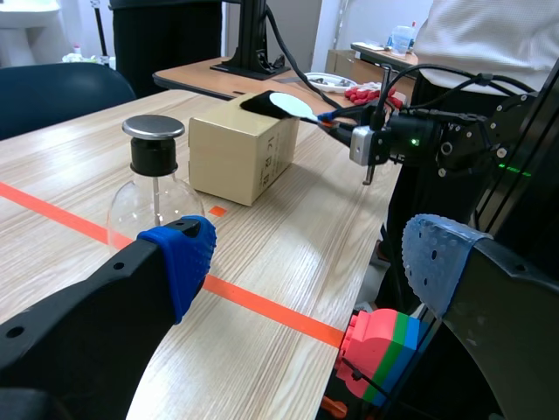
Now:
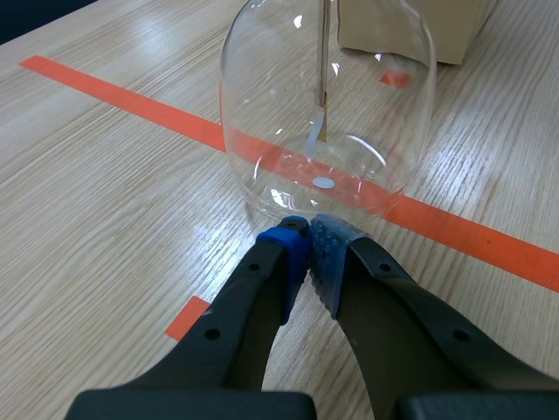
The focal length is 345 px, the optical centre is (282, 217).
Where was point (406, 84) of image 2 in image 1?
[223, 214]
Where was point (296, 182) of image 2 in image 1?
hidden
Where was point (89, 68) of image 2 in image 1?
[19, 185]
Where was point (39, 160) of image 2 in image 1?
out of view
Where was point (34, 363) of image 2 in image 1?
out of view
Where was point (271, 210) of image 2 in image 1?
hidden
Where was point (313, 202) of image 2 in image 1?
hidden
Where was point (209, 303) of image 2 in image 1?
hidden
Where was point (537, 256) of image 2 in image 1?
[253, 297]
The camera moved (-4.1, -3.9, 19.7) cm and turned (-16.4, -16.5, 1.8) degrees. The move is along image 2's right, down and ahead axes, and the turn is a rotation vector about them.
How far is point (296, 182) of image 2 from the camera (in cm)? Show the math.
In image 1: hidden, so can't triangulate
Depth by eye ≈ 19.2 cm
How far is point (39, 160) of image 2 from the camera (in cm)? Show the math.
In image 1: out of view, so can't triangulate
Depth by eye ≈ 22.7 cm
